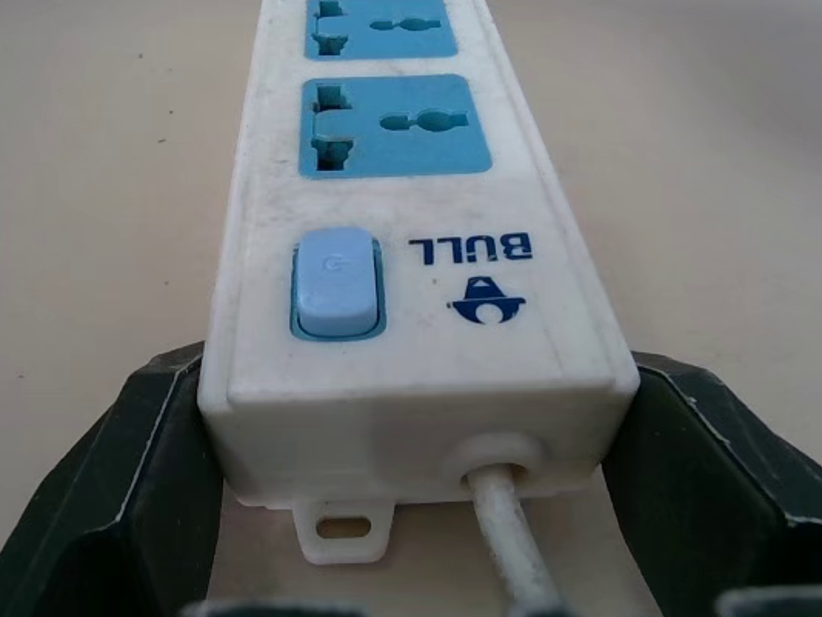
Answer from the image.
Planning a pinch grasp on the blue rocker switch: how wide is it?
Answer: 1.1 centimetres.
